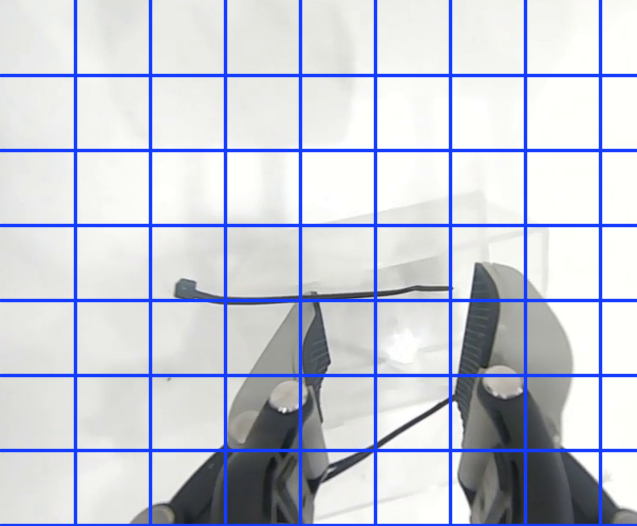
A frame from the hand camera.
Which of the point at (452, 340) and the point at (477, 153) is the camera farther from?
The point at (452, 340).
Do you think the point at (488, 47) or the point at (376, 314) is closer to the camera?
The point at (488, 47).
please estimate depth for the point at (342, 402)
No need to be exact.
17 centimeters.
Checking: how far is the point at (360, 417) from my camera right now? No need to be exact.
17 centimeters.
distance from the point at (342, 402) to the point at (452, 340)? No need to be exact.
6 centimeters.
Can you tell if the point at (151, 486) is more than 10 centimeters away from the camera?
Yes.
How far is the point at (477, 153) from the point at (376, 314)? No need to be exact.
7 centimeters.
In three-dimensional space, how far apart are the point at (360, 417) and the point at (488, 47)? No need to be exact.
15 centimeters.
